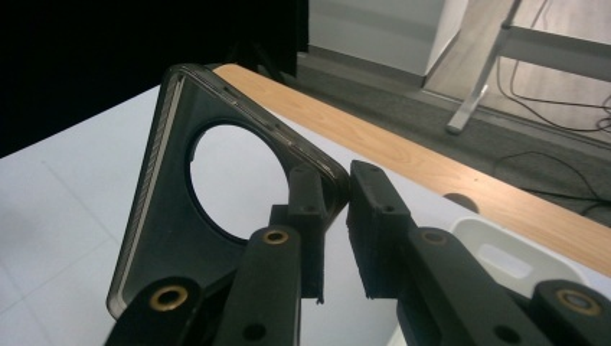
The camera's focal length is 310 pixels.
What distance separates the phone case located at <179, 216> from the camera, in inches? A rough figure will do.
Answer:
About 5 inches from the camera.
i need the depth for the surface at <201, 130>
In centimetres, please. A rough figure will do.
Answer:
Somewhere near 11 centimetres.
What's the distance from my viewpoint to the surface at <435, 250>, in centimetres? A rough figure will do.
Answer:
About 7 centimetres from the camera.
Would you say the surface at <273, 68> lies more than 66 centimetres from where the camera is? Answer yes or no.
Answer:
yes
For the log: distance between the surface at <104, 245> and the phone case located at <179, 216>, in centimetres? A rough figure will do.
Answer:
About 28 centimetres apart.
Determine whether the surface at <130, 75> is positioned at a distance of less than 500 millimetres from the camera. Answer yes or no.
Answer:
no
